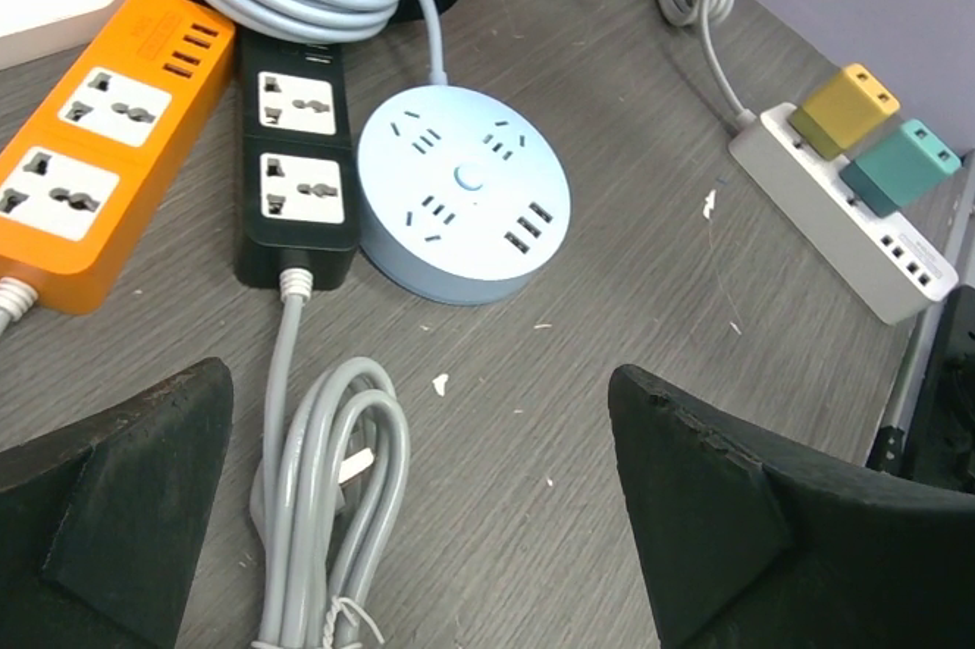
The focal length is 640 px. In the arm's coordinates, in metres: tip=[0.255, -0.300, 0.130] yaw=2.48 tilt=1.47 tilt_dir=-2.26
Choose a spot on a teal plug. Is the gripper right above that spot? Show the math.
Teal plug: pixel (908, 163)
Where the gripper would land: (346, 487)
Error right in the image ≈ 0.315 m
Error up in the image ≈ 0.210 m
Image right, in the arm's axes = (cos(yaw), sin(yaw)) = (cos(2.48), sin(2.48)) = (-0.789, 0.614)
Image up, in the arm's axes = (-sin(yaw), cos(yaw)) = (-0.614, -0.789)
Move = error right × image right + error up × image up = 0.315 × (-0.789, 0.614) + 0.210 × (-0.614, -0.789) = (-0.377, 0.028) m
New position = tip + move = (0.255, -0.300) + (-0.377, 0.028) = (-0.122, -0.272) m
Distance to move = √((-0.377)² + 0.028²) = 0.378 m
Lined up (within 0.02 m)? 0.378 ≥ 0.02, so no
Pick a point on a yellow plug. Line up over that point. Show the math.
Yellow plug: pixel (852, 104)
Where the gripper would land: (346, 487)
Error right in the image ≈ 0.286 m
Error up in the image ≈ 0.248 m
Image right, in the arm's axes = (cos(yaw), sin(yaw)) = (cos(2.48), sin(2.48)) = (-0.789, 0.614)
Image up, in the arm's axes = (-sin(yaw), cos(yaw)) = (-0.614, -0.789)
Move = error right × image right + error up × image up = 0.286 × (-0.789, 0.614) + 0.248 × (-0.614, -0.789) = (-0.378, -0.020) m
New position = tip + move = (0.255, -0.300) + (-0.378, -0.020) = (-0.123, -0.320) m
Distance to move = √((-0.378)² + (-0.020)²) = 0.379 m
Lined up to begin with (within 0.02 m)? 0.379 ≥ 0.02, so no
